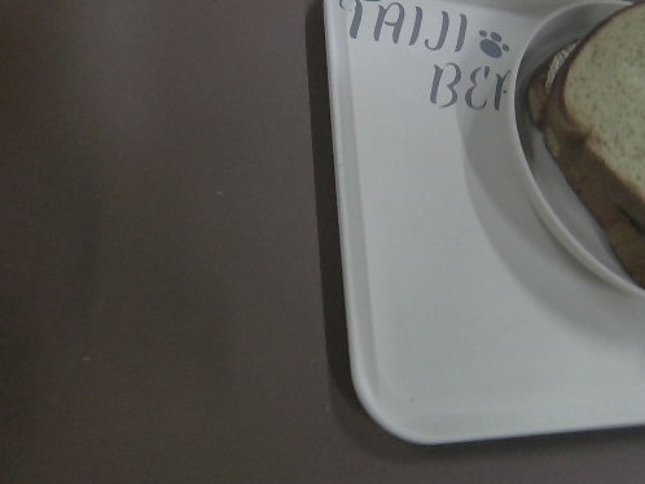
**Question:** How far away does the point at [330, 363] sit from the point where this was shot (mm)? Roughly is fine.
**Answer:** 272 millimeters.

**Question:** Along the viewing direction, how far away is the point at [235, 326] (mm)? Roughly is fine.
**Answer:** 267 millimeters.

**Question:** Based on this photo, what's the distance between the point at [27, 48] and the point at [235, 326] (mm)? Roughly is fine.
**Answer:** 160 millimeters.

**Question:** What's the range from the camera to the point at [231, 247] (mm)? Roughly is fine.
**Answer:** 277 millimeters.

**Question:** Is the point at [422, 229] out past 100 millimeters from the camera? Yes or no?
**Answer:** Yes.

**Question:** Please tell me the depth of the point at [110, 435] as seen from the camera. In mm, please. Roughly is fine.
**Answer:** 242 millimeters.

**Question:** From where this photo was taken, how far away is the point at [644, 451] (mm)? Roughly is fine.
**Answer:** 298 millimeters.

